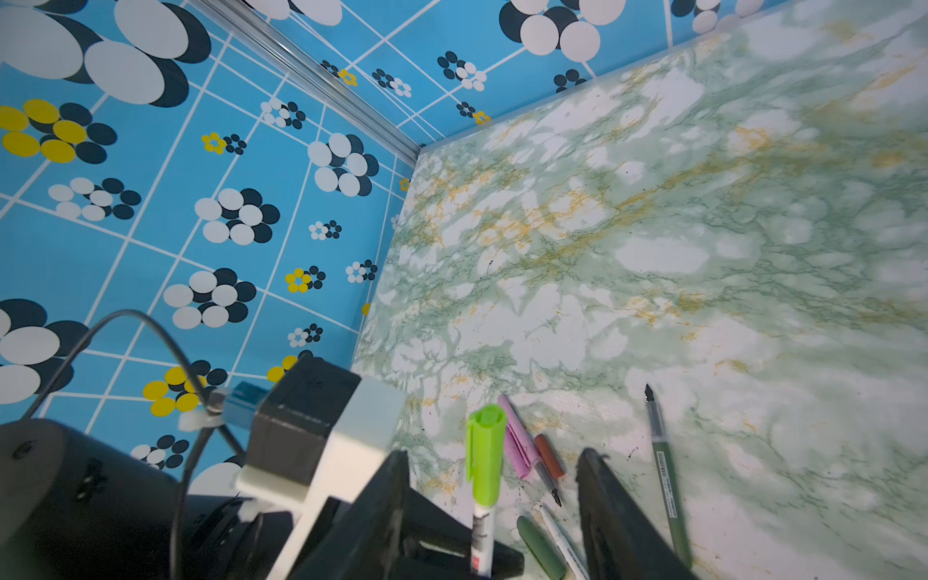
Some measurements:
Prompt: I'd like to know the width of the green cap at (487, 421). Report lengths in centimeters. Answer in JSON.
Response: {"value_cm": 1.4}

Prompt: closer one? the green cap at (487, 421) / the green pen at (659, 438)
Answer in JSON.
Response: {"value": "green cap"}

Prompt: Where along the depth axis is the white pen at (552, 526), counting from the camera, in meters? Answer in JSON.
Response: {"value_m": 0.305}

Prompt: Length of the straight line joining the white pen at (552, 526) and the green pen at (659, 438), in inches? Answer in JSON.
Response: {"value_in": 5.1}

